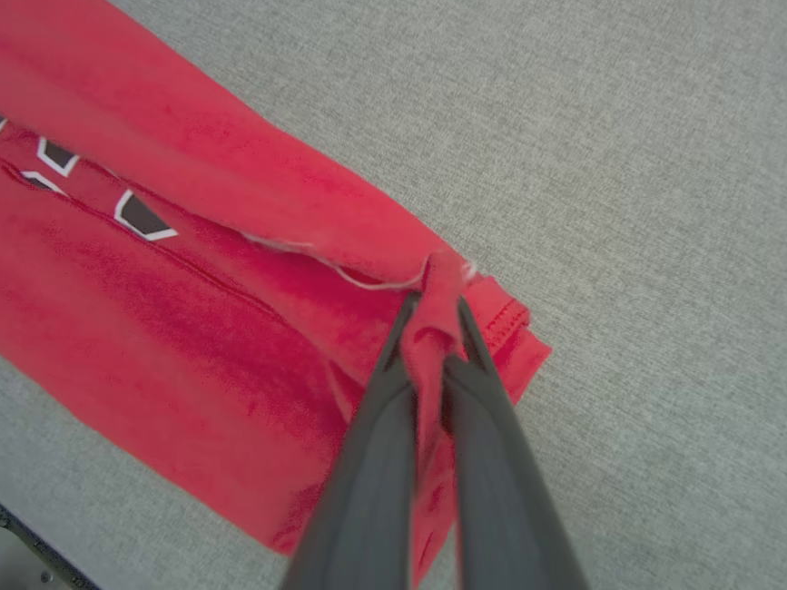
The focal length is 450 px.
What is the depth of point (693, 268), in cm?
16.9
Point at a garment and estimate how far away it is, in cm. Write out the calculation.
Position in the image: (166, 257)
Edge pixels: (43, 386), (241, 103)
Apparent size = √((241 − 43)² + (386 − 103)²) = 345 px
Physical size ≈ 13.6 cm
Depth = focal length × physical size / apparent size = 450 × 13.6 / 345 = 17.7 cm
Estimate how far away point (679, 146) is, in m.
0.180
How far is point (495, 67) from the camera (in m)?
0.190
